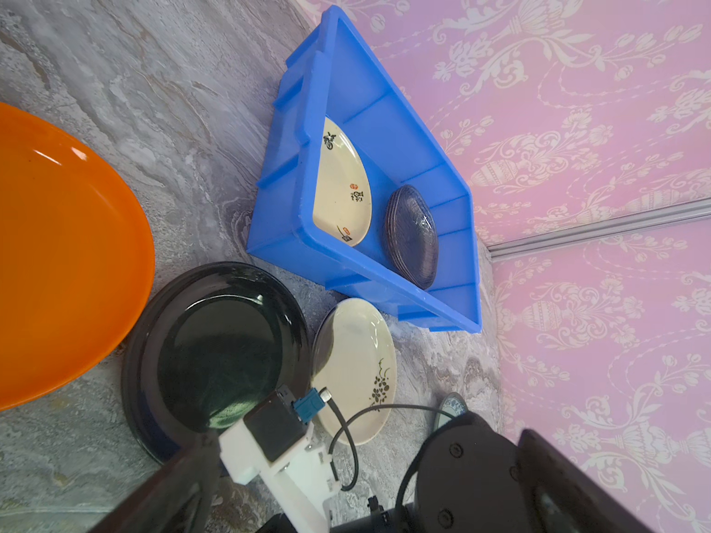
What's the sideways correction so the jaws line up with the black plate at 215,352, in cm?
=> left: 11.9
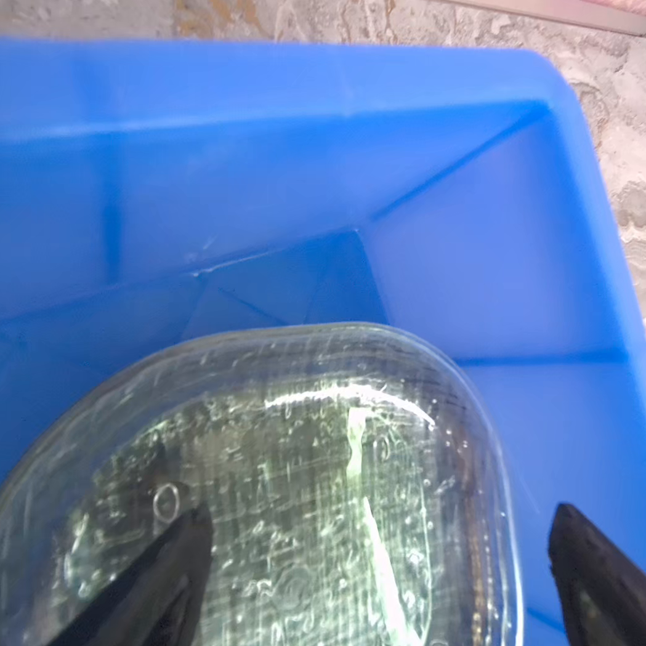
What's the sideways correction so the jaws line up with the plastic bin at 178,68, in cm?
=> left: 2.6
